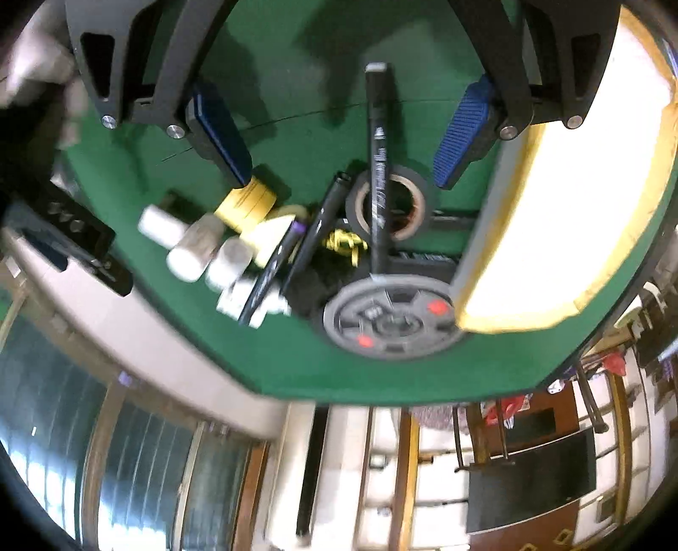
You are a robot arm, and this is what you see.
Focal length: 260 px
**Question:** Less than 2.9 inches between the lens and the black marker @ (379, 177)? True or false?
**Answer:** false

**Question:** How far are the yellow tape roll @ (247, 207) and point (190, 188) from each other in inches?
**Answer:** 3.4 inches

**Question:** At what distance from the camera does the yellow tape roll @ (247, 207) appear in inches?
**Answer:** 7.3 inches

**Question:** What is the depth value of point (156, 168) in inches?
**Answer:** 7.9 inches

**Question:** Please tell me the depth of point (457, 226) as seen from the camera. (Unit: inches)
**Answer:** 8.0 inches

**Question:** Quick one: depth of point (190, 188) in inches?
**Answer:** 8.5 inches

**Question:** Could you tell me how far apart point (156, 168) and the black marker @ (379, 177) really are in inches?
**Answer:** 8.5 inches

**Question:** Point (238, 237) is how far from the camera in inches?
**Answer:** 8.8 inches

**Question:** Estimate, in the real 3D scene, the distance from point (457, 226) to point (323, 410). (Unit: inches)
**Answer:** 77.9 inches

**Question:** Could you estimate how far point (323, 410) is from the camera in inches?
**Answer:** 69.1 inches

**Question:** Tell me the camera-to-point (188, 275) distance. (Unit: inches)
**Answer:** 8.2 inches

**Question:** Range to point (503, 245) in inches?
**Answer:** 6.4 inches

